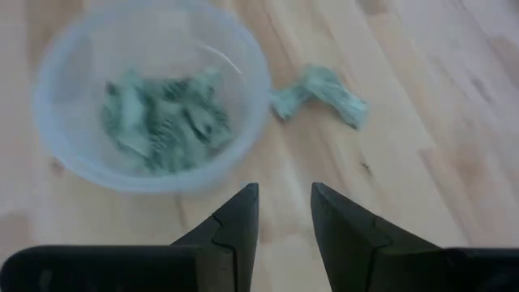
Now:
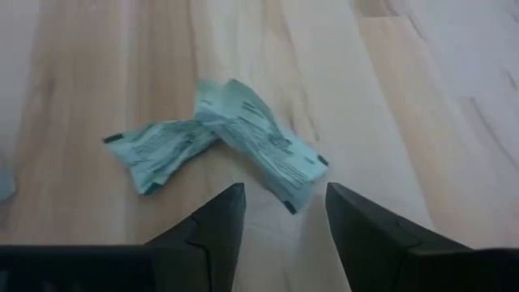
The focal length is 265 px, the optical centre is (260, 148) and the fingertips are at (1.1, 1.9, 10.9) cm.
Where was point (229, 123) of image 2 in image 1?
[322, 87]
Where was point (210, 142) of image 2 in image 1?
[308, 97]
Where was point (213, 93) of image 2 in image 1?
[309, 72]
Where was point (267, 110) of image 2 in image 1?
[337, 79]
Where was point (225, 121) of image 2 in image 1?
[319, 87]
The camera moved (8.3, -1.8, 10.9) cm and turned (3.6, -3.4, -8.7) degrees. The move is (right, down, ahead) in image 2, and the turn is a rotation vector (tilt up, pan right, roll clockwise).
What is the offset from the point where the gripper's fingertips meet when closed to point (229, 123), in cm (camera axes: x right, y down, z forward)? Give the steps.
Same point in image 1: (322, 87)
Lens distortion: small
With the camera's turn undone = (322, 87) rotated by (-3.6, 3.4, 8.7) degrees = (345, 115)
Disparity in x = 345 - 229 = 116 px
Pixels from centre = 345 - 260 = 85 px
Depth = (focal length * move right - pixels from centre * move ahead) / disparity = (265 * 8.3 - 85 * 10.9) / 116 = (2199.5 - 926.5) / 116 = 1273 / 116 = 11.0 cm
Right of the camera = (x - centre x) * depth / focal length = (229 - 260) * 11.0 / 265 = -1.3 cm
Down from the camera = (y - centre y) * depth / focal length = (123 - 148) * 11.0 / 265 = -1.0 cm
From the fingertips = (right, down, depth) - fingertips = (-1.3, -1.0, 11.0) - (1.1, 1.9, 10.9) = (-2.4, -2.9, 0.1) cm
Would closing now pinch that exact spot? no
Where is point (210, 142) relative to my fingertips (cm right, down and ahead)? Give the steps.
Same point in image 1: (308, 97)
Lens distortion: small
With the camera's turn undone = (308, 97) rotated by (-3.6, 3.4, 8.7) degrees = (330, 123)
Disparity in x = 330 - 210 = 120 px
Pixels from centre = 330 - 260 = 70 px
Depth = (focal length * move right - pixels from centre * move ahead) / disparity = (265 * 8.3 - 70 * 10.9) / 120 = (2199.5 - 763) / 120 = 1436.5 / 120 = 12.0 cm
Right of the camera = (x - centre x) * depth / focal length = (210 - 260) * 12.0 / 265 = -2.3 cm
Down from the camera = (y - centre y) * depth / focal length = (142 - 148) * 12.0 / 265 = -0.3 cm
From the fingertips = (right, down, depth) - fingertips = (-2.3, -0.3, 12.0) - (1.1, 1.9, 10.9) = (-3.4, -2.2, 1.1) cm
Would closing now pinch that exact spot? no
